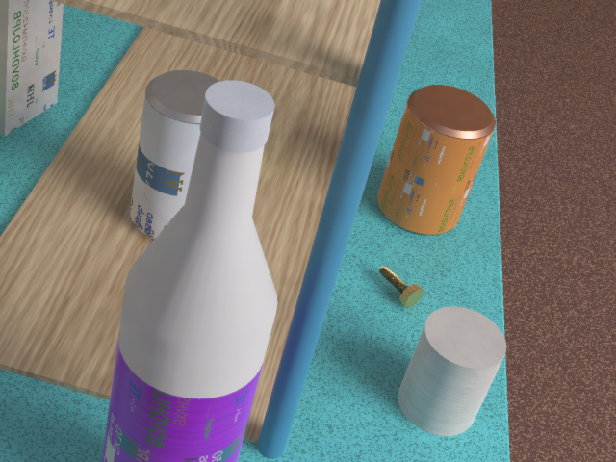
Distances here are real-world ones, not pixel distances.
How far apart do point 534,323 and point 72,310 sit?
128.0cm

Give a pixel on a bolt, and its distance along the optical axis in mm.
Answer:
(406, 292), 814 mm

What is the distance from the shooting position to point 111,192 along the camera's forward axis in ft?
2.78

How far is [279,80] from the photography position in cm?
103.1

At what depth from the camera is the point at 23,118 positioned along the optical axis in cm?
89.6

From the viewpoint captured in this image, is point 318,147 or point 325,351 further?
point 318,147

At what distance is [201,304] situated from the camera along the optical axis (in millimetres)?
487

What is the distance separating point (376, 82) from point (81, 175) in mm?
417

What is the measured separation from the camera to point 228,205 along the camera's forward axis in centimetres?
46.7

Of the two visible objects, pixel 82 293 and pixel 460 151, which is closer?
pixel 82 293

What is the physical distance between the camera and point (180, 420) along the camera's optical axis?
0.53 meters

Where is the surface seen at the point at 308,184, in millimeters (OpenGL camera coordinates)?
(0, 40, -912)

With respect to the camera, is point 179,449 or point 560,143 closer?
point 179,449

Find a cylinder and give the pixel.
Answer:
(450,371)

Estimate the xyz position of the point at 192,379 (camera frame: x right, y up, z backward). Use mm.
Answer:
(-56, -72, -507)

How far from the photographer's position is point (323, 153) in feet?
3.12

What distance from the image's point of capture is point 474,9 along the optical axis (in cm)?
125.2

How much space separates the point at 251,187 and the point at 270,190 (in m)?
0.43

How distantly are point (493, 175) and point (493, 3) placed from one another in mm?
1973
